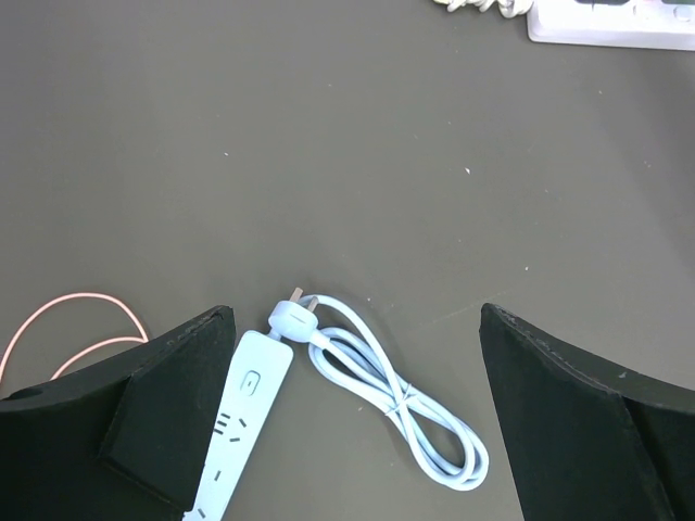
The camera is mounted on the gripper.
Question: How far apart are the spot at pixel <97, 256> and the spot at pixel <526, 221> in real space, point to point?
1: 76 cm 2: 20 cm 3: 39 cm 4: 148 cm
Answer: 3

Question: Of the spot at pixel <526, 221> and the spot at pixel <269, 394>, which sits deeper in the scene?
1: the spot at pixel <526, 221> 2: the spot at pixel <269, 394>
Answer: 1

Question: Find the distance between the small light-blue power strip at pixel <245, 419> and the camera.
1: 19 cm 2: 33 cm 3: 54 cm
Answer: 2

Question: I'd like the distance from the camera to the spot at pixel <615, 224>.
1: 40 cm 2: 390 cm 3: 86 cm 4: 183 cm
Answer: 1

Question: How far off is the spot at pixel <181, 455> from whoever took this picture?
1: 11 cm 2: 6 cm 3: 18 cm 4: 4 cm
Answer: 1

